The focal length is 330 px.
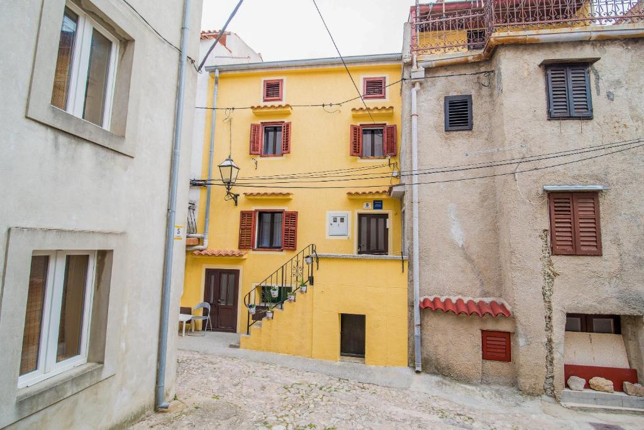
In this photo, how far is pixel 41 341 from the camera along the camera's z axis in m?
3.47

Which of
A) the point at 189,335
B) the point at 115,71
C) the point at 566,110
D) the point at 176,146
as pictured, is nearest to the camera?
the point at 115,71

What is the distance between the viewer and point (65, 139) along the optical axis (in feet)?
11.4

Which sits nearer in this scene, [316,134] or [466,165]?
[466,165]

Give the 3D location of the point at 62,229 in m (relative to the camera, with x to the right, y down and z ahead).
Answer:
(-2.70, 0.15, 3.46)

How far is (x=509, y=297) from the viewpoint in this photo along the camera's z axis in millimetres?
7727

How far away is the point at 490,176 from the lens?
8.45 metres

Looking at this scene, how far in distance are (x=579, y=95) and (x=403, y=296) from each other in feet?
20.9

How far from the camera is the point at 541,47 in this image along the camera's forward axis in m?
8.05

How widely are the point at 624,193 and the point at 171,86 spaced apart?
31.2 feet

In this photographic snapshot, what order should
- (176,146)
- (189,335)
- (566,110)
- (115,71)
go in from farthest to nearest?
(189,335), (566,110), (176,146), (115,71)

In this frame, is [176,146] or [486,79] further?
[486,79]

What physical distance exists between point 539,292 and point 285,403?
5.96 m

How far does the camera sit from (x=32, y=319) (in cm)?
338

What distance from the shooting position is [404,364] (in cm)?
827

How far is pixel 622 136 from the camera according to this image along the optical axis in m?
7.57

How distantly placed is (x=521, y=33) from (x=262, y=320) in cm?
974

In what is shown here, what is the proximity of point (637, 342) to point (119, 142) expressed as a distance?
10.4 metres

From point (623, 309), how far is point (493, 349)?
277 cm

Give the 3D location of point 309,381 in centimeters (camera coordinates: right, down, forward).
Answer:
(-28, 362, 720)

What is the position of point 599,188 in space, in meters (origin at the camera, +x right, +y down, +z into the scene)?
(6.13, -0.59, 7.35)

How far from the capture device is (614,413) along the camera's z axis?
6.71 meters

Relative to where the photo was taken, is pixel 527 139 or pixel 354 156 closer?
pixel 527 139
